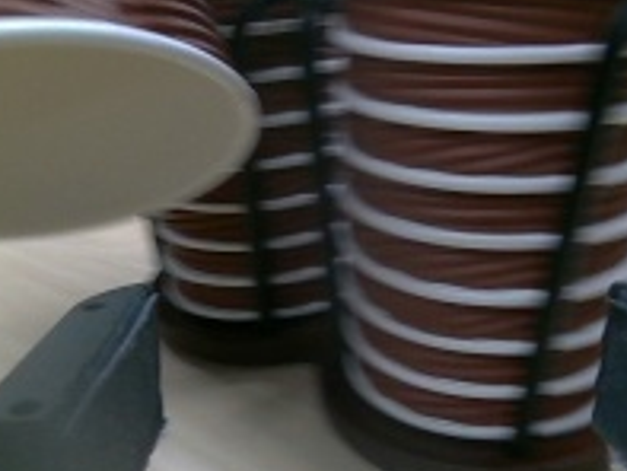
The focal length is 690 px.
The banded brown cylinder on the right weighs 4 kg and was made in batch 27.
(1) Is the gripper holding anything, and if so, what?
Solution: Nothing that can be seen
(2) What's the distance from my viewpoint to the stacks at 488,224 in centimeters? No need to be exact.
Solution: The distance from the camera to the stacks at 488,224 is 16 centimetres.
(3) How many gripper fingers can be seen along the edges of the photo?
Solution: Two gripper fingers can be seen, one on each side.
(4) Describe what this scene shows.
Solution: Reddish-brown, ribbed cylindrical shapes ringed with white bands and crossed by dark vertical strips stand on a pale surface. A rounded, off-white, plate-like shape with a pale rim juts in at the upper left. Dark parts of a gripper show at the lower left and right edges, and the picture is a little blurry.
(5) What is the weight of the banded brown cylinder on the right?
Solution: 4 kg
